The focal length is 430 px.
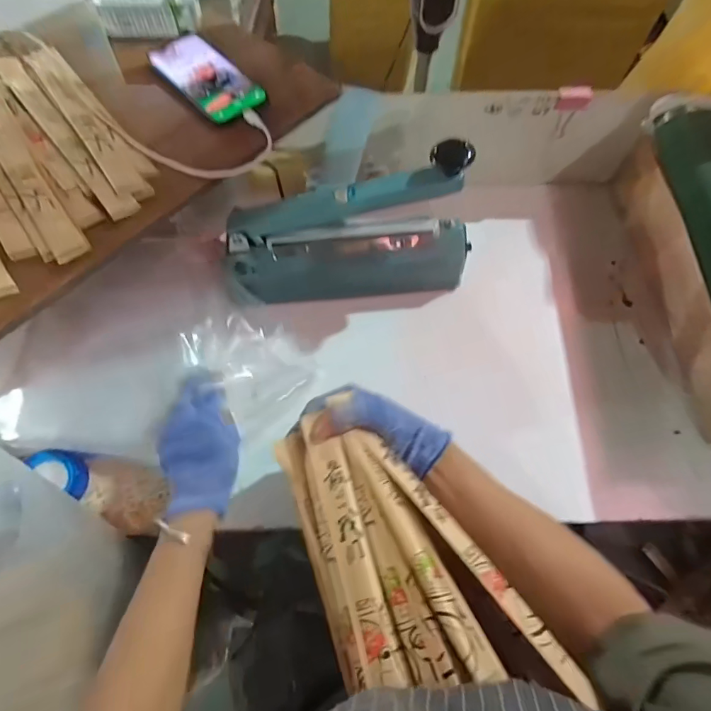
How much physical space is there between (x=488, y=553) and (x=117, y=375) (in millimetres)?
445

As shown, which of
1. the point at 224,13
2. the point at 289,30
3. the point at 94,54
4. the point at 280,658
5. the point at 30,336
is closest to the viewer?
the point at 280,658

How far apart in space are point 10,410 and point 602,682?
1.907 ft

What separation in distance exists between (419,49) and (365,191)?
427mm

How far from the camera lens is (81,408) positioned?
49.0cm

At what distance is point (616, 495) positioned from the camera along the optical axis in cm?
48.1

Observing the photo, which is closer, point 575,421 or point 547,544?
point 547,544

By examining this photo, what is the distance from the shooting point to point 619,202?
0.651 metres

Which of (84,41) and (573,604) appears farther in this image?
(84,41)

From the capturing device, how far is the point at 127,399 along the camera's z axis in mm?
504

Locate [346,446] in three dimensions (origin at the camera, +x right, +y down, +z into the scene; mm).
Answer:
(-7, 75, 353)

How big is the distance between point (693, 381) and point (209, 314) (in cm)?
59.9

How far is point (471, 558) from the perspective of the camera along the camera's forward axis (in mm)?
305

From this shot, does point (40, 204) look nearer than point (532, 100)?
Yes

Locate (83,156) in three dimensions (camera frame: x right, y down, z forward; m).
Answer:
(-0.302, -0.220, 0.475)

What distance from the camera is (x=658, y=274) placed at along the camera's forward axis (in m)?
0.580

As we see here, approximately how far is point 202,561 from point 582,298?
0.583 meters

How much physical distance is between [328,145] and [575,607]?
57.6 cm

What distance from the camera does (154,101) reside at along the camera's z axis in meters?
0.532

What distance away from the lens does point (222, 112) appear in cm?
50.6

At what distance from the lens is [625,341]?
556 millimetres

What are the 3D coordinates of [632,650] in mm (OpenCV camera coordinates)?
(177, 189, 274)

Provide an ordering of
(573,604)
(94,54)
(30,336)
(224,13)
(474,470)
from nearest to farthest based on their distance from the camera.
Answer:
(573,604), (474,470), (30,336), (94,54), (224,13)
